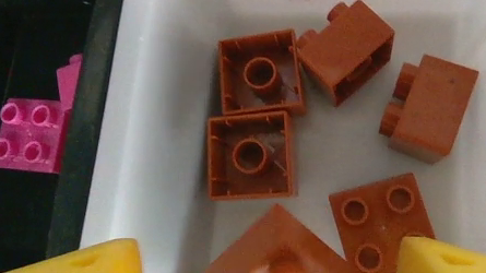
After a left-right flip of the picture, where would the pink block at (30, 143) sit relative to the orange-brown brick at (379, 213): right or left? right
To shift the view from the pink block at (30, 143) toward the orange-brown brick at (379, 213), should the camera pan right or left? right
